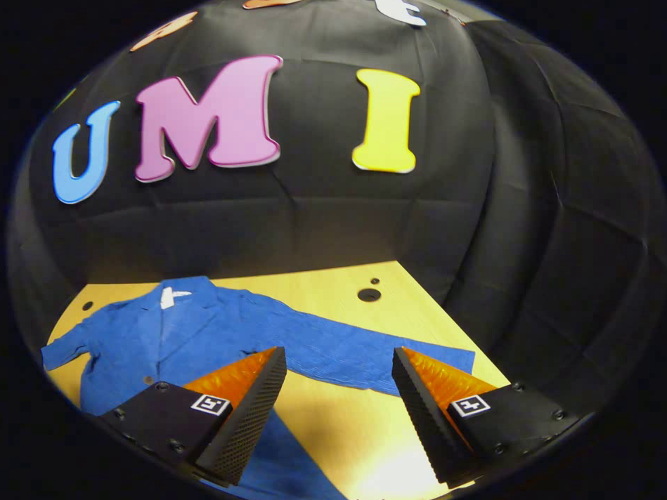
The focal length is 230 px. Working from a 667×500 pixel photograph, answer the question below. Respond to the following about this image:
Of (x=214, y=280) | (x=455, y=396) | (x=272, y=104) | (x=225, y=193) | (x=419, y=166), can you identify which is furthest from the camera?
(x=214, y=280)

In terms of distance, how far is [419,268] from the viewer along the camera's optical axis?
2.251 feet

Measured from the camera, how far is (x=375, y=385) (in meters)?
0.27

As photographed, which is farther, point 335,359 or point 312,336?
point 312,336

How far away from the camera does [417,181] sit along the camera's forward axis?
1.694ft

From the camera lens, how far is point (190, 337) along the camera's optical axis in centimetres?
34.0

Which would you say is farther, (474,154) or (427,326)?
(474,154)

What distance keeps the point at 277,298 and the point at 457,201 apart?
0.57 m

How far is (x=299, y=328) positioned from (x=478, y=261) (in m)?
0.61

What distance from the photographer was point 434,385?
3.26 inches

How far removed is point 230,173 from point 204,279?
31.3cm

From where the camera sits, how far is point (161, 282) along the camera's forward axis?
1.629ft

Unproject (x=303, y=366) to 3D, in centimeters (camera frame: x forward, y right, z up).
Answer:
(30.9, -4.8, -20.9)

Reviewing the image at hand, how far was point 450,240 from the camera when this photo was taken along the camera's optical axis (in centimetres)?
64.8

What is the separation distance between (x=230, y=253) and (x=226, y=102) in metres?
0.40

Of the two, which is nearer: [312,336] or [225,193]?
[312,336]

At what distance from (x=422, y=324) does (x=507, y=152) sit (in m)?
0.64

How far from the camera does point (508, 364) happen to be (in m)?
0.51

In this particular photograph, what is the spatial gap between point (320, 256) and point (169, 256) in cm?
41.6

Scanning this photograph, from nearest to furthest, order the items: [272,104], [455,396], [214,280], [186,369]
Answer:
[455,396] < [186,369] < [272,104] < [214,280]

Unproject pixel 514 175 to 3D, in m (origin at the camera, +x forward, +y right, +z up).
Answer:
(0.487, 0.554, 0.263)

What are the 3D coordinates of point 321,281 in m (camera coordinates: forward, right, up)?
(0.554, -0.030, -0.090)

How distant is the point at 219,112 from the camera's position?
325 millimetres
